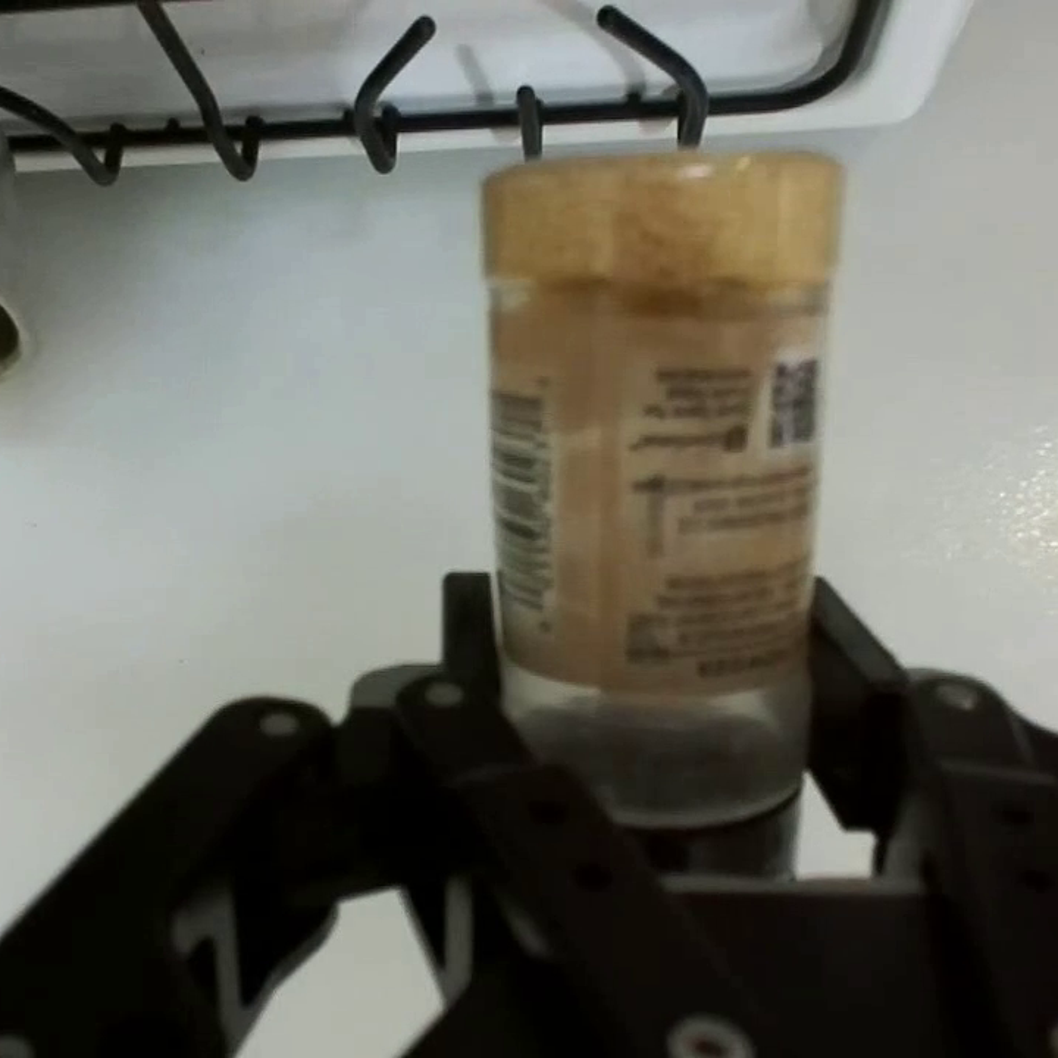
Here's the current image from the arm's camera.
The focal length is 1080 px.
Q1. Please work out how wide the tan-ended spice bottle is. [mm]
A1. 39 mm

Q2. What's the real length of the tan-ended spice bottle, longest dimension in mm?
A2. 78 mm

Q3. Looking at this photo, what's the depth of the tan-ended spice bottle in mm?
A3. 116 mm

